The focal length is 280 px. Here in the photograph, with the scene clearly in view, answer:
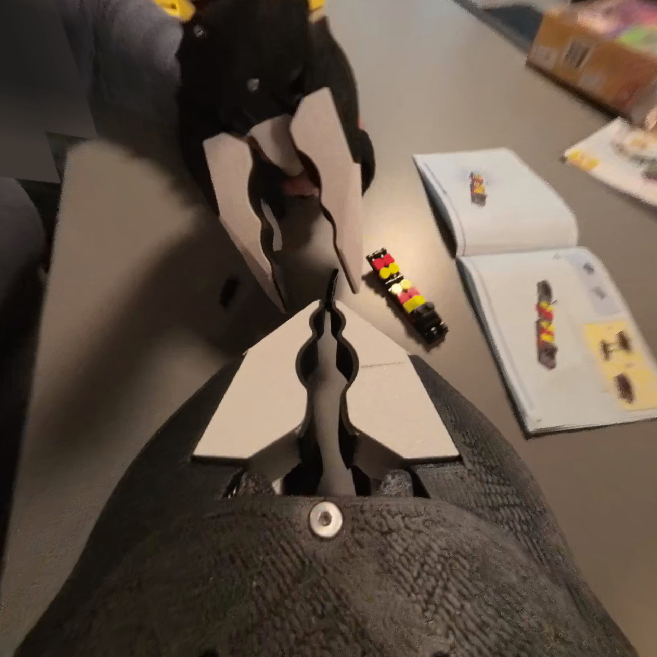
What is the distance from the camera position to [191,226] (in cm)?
23.4

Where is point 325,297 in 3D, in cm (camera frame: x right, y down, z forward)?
(-0.2, -2.3, 20.5)

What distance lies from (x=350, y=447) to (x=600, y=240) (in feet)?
0.973

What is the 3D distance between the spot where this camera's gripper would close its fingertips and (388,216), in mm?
135

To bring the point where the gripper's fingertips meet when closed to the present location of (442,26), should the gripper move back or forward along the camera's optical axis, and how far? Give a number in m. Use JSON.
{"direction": "forward", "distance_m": 0.265}

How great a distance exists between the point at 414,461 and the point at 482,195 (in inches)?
10.15

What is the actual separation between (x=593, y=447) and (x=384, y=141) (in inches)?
12.32

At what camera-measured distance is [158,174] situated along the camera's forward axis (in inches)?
10.32

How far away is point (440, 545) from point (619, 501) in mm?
185

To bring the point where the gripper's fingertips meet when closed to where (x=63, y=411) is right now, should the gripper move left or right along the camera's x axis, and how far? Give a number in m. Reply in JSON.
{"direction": "left", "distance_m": 0.159}

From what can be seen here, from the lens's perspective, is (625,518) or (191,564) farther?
(625,518)

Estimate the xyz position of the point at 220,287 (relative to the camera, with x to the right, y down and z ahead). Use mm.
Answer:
(-81, -31, 207)

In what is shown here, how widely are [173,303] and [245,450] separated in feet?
0.559

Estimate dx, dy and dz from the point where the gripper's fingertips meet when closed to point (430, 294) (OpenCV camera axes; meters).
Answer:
(0.077, -0.012, 0.055)

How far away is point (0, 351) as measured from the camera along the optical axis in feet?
0.599

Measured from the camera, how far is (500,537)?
4.8cm

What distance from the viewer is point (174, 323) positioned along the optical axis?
0.634 feet

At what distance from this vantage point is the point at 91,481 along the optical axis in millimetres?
150

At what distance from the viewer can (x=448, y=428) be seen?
2.79 inches

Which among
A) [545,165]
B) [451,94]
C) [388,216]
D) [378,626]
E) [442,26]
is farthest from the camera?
[442,26]

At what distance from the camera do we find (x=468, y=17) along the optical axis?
1.420 feet

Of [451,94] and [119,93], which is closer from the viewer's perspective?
[119,93]

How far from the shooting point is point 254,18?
138mm

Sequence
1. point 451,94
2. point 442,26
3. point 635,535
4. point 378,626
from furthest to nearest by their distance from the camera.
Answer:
point 442,26
point 451,94
point 635,535
point 378,626

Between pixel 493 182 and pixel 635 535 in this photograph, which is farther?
pixel 493 182

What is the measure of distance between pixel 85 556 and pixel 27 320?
0.772ft

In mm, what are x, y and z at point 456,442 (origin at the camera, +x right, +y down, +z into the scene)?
(31, 28, 68)
